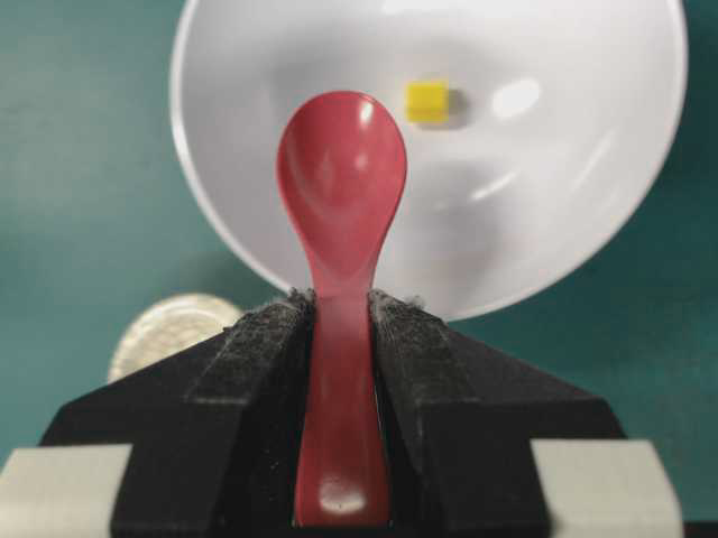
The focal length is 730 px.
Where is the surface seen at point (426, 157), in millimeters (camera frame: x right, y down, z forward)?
(27, -45, 269)

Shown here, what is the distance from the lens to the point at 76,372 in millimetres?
302

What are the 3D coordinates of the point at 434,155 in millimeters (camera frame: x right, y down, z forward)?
(30, -46, 269)

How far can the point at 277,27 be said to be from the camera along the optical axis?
253mm

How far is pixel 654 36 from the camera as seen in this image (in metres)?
0.21

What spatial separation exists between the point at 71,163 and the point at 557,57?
0.20 meters

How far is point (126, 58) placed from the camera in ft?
1.01

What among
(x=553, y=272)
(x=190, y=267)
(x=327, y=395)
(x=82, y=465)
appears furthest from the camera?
(x=190, y=267)

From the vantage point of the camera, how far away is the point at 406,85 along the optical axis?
10.69 inches

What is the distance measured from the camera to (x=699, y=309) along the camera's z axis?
0.26 meters

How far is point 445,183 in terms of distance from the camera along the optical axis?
0.878ft

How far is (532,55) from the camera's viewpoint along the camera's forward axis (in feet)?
0.85

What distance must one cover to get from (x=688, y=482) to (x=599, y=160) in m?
0.12

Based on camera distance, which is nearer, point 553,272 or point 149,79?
point 553,272

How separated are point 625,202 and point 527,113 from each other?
69 millimetres

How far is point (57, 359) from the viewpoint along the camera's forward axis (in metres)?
0.30

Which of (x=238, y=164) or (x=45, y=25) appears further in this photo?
(x=45, y=25)

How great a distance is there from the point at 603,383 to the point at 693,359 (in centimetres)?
3.3

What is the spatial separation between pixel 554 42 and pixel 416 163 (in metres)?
0.06

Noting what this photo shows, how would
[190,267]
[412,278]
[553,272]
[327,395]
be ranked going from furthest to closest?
[190,267] → [412,278] → [553,272] → [327,395]

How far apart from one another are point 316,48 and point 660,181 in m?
0.14

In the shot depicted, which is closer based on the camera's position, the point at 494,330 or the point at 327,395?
the point at 327,395

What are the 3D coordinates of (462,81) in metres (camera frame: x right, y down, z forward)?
(0.040, -0.074, 0.270)
